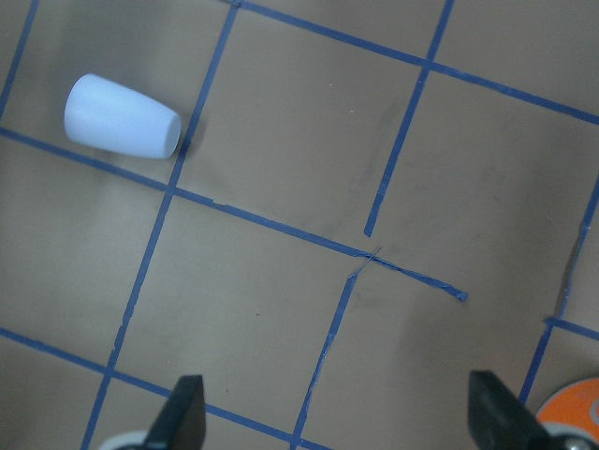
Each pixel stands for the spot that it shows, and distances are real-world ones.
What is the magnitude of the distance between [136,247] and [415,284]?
0.34 meters

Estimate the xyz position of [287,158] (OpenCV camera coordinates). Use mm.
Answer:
(-16, -81, 524)

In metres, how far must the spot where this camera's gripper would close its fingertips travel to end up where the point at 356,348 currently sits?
0.37

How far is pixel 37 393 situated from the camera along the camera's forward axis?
53.8 cm

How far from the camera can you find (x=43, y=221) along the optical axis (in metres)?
0.54

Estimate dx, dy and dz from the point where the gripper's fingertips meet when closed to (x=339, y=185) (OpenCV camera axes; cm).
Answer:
(3.4, -10.7, 36.0)

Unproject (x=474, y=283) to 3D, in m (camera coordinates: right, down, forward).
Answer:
(0.205, 0.067, 0.513)

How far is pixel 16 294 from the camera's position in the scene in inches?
21.25

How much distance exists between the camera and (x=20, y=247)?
1.771ft

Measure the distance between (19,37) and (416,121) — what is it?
0.50 metres

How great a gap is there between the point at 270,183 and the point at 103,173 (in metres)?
0.21

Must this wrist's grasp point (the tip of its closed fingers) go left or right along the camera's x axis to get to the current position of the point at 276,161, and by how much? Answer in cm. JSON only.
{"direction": "left", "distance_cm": 4.1}

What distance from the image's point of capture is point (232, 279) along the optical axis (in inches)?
20.74

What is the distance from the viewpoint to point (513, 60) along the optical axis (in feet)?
1.67

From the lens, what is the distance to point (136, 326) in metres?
0.53

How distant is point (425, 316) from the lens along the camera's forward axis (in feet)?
1.69

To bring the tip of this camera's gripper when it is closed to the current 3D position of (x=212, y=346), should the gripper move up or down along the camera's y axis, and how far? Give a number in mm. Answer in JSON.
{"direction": "down", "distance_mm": 88}

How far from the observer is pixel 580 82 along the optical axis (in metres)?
0.51

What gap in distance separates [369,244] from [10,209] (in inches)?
17.57

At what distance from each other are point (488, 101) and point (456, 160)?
0.08 m

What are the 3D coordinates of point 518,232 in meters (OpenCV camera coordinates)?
(0.256, 0.006, 0.510)

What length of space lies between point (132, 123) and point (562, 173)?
492 millimetres
